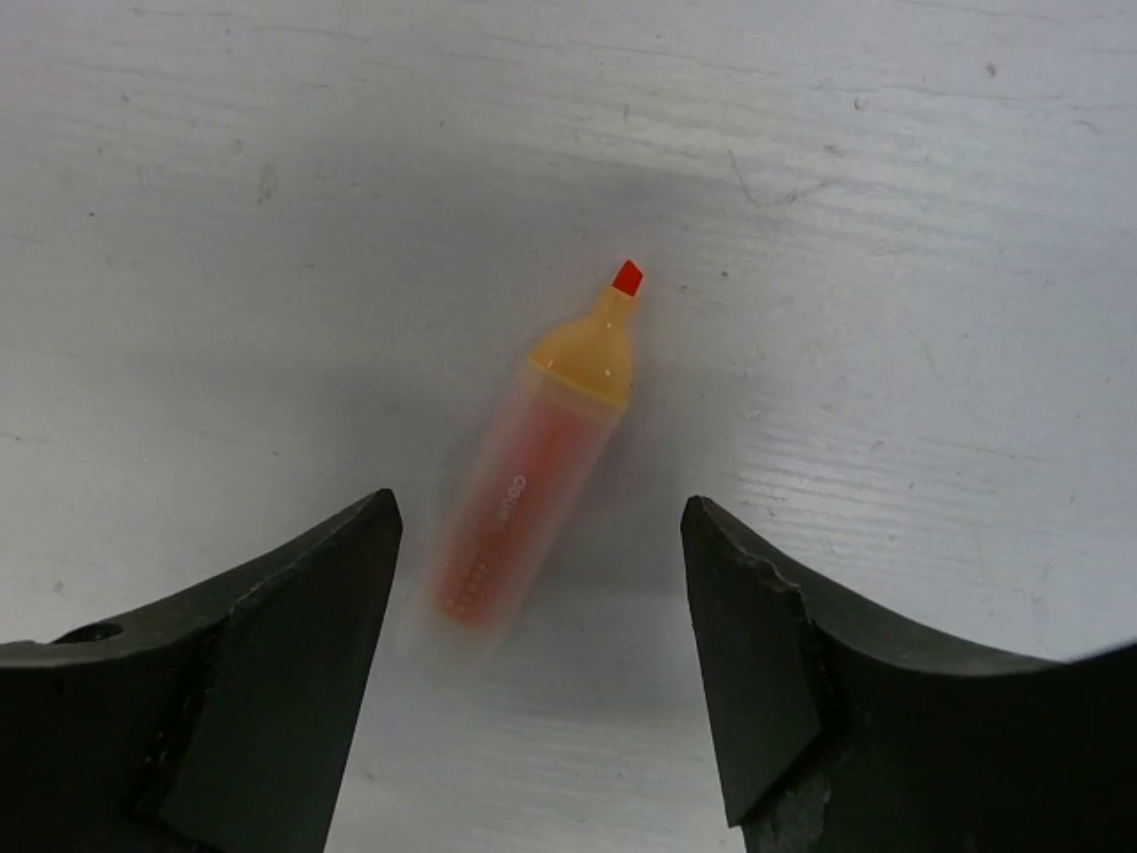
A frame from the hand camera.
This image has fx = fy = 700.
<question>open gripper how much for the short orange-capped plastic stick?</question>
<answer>23 millimetres</answer>
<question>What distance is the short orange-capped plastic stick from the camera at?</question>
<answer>143 millimetres</answer>
